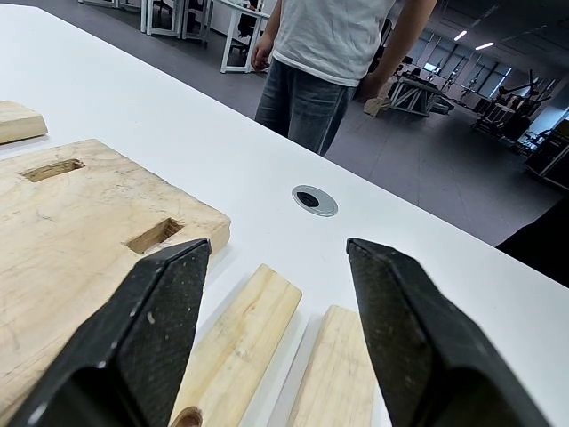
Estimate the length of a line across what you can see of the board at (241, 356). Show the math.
Actual size: about 3.4 cm
Opposite edges: (204, 338), (265, 368)
Size in the image = sqrt((265 - 204)^2 + (368 - 338)^2) = 68 px
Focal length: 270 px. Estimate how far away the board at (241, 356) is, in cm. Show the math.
Depth = focal length * actual size / size in the image = 270 * 3.4 / 68 = 13.5 cm
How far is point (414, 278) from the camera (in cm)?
6.6
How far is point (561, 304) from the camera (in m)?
0.33
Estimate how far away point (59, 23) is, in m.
0.49
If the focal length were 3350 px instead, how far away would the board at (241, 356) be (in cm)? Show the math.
Depth = focal length * actual size / size in the image = 3350 * 3.4 / 68 = 167.5 cm
